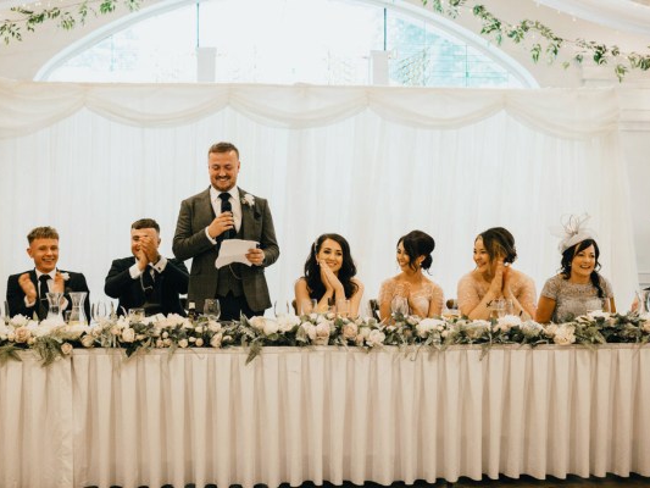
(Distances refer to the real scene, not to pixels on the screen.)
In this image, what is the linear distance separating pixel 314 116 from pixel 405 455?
11.5 ft

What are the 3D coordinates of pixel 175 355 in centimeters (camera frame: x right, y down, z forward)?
(-67, 50, 348)

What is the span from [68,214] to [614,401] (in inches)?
178

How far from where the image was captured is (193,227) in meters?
4.53

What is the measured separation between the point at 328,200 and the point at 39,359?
3609 millimetres

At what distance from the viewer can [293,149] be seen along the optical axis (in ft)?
21.6

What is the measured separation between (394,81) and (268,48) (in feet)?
4.10

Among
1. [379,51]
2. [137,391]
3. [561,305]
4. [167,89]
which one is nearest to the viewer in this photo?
[137,391]

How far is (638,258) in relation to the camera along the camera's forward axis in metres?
7.54

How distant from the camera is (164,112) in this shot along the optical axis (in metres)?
6.34

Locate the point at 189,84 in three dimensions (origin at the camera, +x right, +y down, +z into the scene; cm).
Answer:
(-110, -129, 634)

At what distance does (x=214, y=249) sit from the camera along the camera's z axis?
4407 mm

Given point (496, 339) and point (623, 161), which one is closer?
point (496, 339)

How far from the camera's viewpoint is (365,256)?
6.59m

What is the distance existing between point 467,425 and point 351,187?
3.29 metres

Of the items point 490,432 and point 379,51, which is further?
point 379,51

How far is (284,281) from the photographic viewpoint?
6.60m

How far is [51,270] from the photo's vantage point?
4.62m

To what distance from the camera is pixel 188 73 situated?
7.43 meters

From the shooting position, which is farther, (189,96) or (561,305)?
(189,96)

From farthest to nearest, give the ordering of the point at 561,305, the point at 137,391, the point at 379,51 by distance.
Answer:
the point at 379,51 → the point at 561,305 → the point at 137,391

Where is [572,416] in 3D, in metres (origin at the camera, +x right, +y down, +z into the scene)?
(1.18, 0.82, 3.73)

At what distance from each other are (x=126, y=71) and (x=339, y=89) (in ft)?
7.54
